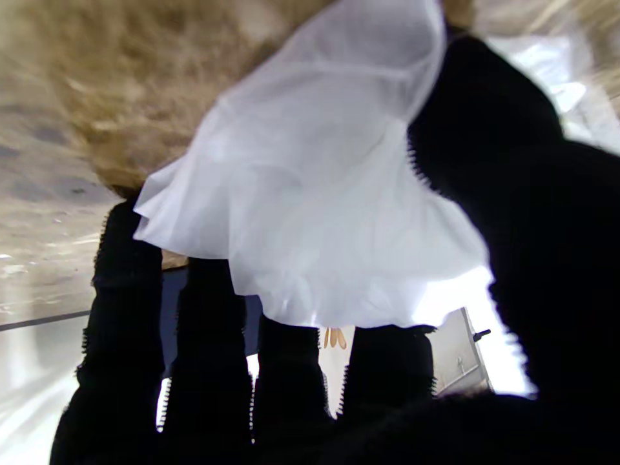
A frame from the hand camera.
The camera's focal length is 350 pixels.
Operator: Say how much deeper the surface at (81, 221) sits than the surface at (270, 117). Answer in inches.
Robot: 2.1 inches.
Operator: From this vantage point, how far off is the surface at (389, 128), in inches?
Robot: 2.6 inches.
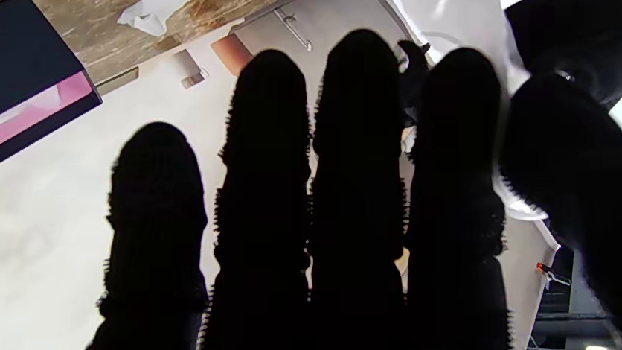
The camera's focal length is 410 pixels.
Operator: Say how much deeper the surface at (27, 190) sits than the surface at (11, 79). Answer in inches.
Robot: 12.4 inches.
Operator: From this vantage point, how far off is the surface at (335, 33), in inches?
Robot: 39.8 inches.
